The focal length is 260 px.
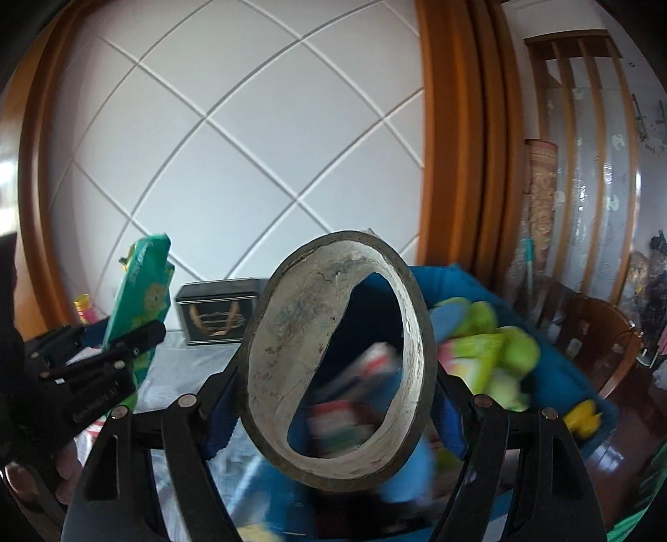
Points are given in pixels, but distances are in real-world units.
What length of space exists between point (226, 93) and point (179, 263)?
594mm

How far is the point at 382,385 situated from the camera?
291mm

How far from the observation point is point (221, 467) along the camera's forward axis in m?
0.384

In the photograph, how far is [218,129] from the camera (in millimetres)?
646

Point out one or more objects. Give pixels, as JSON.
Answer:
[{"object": "blue basket", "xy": [559, 375]}]

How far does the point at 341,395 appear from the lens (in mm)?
307

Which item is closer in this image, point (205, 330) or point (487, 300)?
point (487, 300)

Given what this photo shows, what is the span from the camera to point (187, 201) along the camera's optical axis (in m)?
0.707

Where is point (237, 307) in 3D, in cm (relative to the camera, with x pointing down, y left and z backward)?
(8.0, 29.1, -74.4)

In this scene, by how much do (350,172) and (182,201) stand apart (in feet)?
1.860

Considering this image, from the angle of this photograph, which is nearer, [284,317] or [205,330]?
[284,317]

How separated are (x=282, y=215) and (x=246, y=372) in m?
0.769

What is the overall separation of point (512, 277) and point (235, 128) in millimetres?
1257

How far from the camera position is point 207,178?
0.699m

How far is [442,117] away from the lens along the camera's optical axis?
2.241ft

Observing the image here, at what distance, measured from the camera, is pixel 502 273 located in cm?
96.2

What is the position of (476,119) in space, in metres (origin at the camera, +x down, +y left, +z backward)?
(-0.572, -0.507, -0.667)
